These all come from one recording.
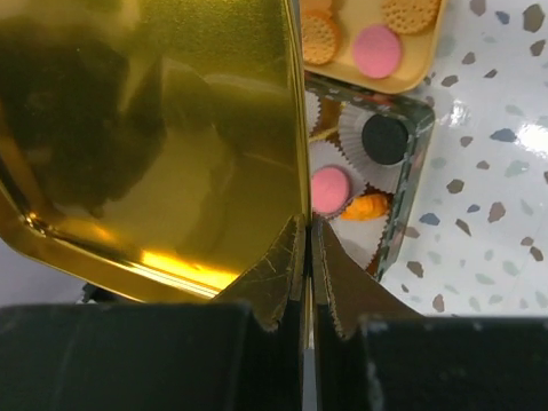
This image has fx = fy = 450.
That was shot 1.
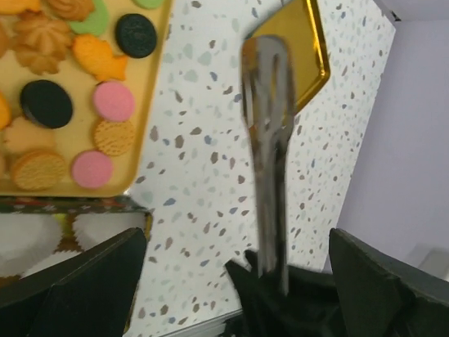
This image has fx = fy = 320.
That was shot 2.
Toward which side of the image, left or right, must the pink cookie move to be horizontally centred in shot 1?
Left
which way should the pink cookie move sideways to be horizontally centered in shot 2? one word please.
Right
